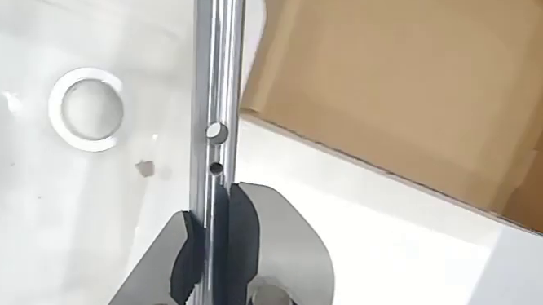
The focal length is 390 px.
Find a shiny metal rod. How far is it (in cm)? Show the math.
Location: (219, 33)
Edge pixels: (190, 165), (235, 166)
Apparent span = sqrt((235 - 190)^2 + (166 - 165)^2) = 45 px
Real span: about 1.3 cm
Depth = focal length * real span / apparent span = 390 * 1.3 / 45 = 11.3 cm
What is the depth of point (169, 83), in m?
0.259
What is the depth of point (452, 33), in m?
0.310
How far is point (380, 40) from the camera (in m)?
0.293
